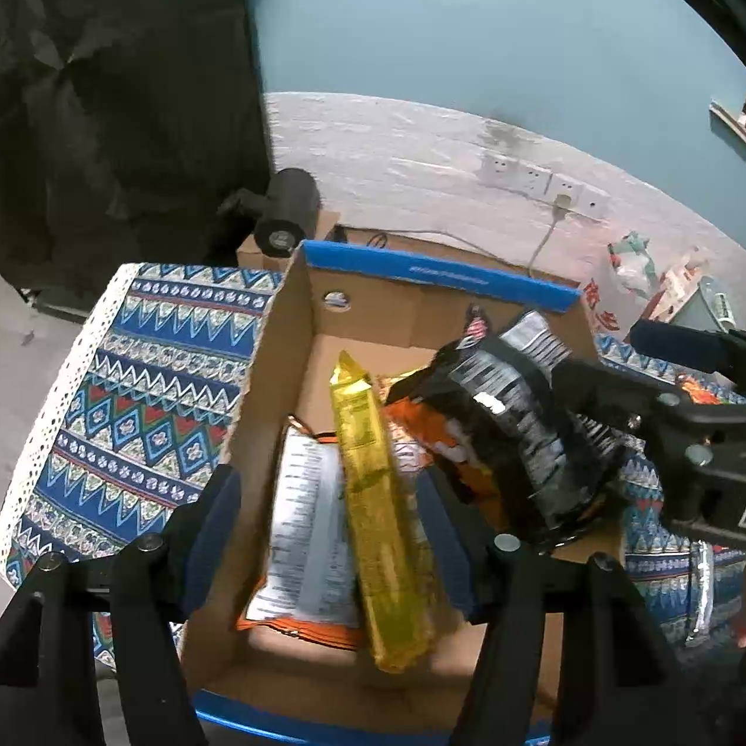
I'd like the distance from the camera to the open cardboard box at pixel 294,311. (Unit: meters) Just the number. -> 0.261
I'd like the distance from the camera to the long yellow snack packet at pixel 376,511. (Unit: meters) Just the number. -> 0.202
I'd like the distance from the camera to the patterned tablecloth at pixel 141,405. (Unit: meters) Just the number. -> 0.314
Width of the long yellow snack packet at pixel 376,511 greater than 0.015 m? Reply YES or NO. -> YES
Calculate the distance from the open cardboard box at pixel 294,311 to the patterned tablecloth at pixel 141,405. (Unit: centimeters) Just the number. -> 17.9
